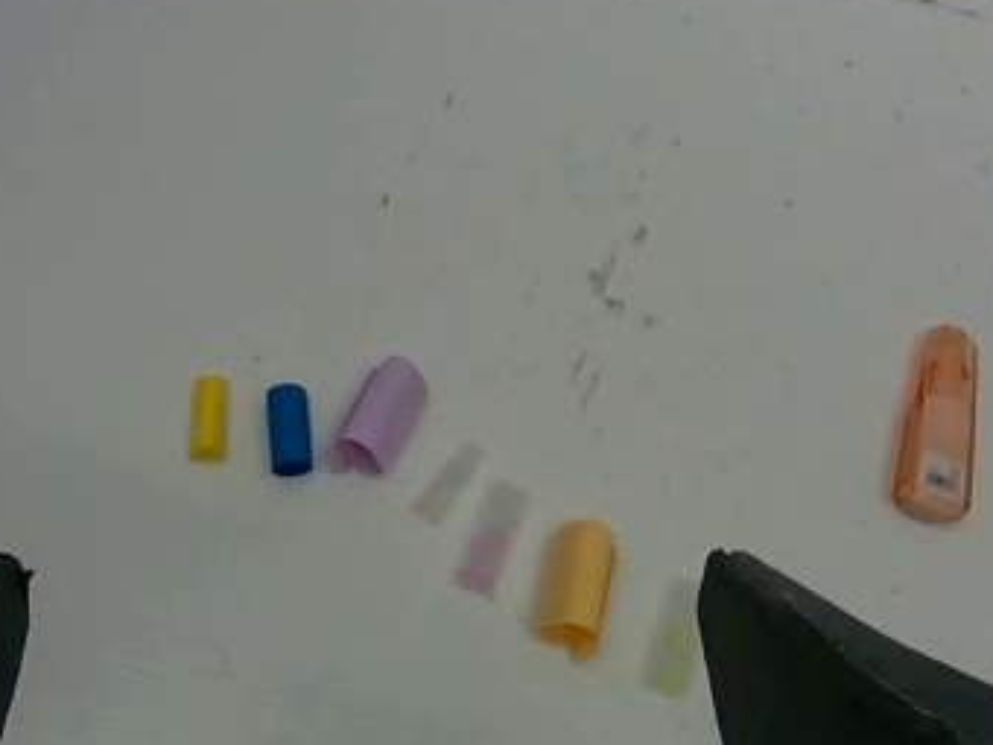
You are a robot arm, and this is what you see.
What's the camera depth reading for the yellow cap at (x=211, y=392)? 0.416 m.
Should you shift left or right to be lined up with the blue cap at (x=290, y=425)? Left.
What's the horizontal offset of the yellow cap at (x=211, y=392) from the tool tip in this view? Left: 0.074 m.
Euclidean distance, fingertips → the lilac cap at (x=395, y=395)? 0.260 m.
